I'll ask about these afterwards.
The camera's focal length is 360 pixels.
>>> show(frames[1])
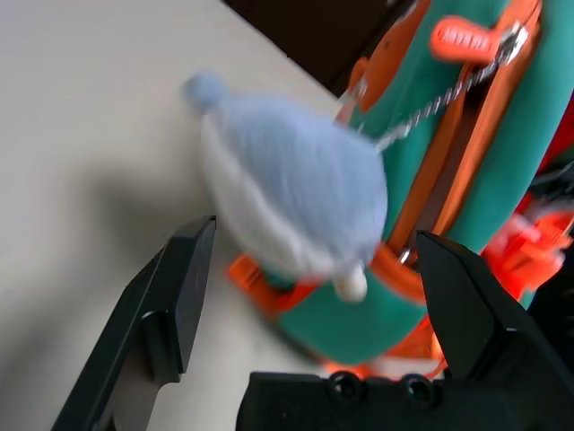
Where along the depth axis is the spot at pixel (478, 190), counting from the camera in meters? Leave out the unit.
0.154
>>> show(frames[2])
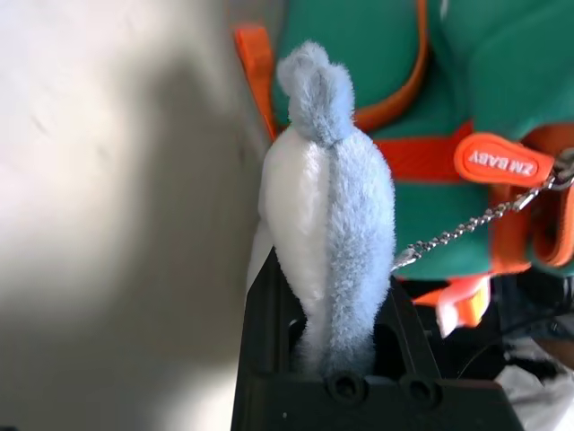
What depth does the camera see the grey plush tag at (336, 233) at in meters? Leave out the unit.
0.078
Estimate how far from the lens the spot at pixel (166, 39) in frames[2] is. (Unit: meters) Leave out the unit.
0.127
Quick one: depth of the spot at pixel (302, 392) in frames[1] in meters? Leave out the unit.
0.061
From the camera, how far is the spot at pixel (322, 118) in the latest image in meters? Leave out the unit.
0.075
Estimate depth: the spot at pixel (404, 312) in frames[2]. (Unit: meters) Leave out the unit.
0.089
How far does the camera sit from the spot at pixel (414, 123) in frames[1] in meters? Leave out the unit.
0.157
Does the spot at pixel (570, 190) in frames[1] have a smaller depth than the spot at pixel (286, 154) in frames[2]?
No
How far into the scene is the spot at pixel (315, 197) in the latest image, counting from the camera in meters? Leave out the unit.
0.078
